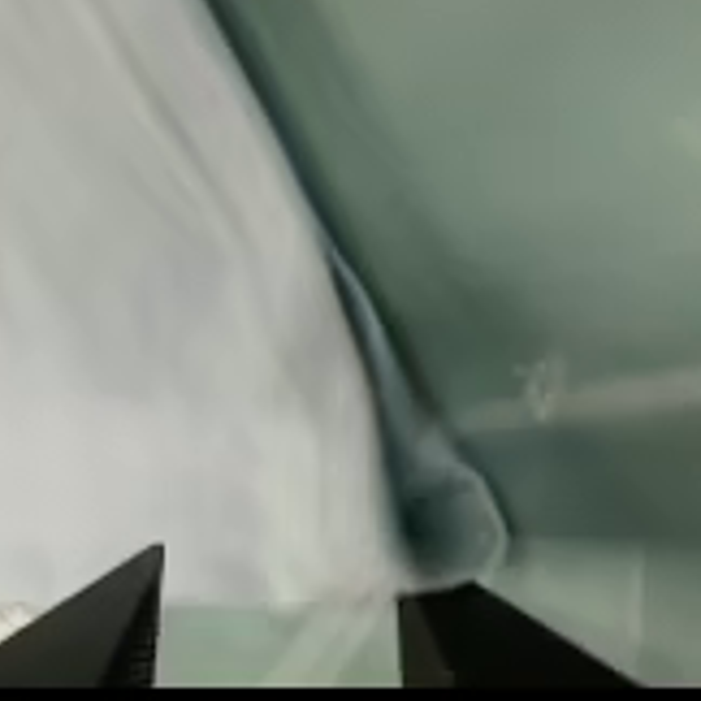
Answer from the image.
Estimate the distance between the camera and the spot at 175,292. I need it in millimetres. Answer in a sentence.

That's 179 mm.

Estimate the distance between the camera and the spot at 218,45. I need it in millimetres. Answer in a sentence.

That's 142 mm.

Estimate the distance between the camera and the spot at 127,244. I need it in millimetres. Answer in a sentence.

That's 178 mm.

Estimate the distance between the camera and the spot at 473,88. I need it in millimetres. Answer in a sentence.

That's 127 mm.

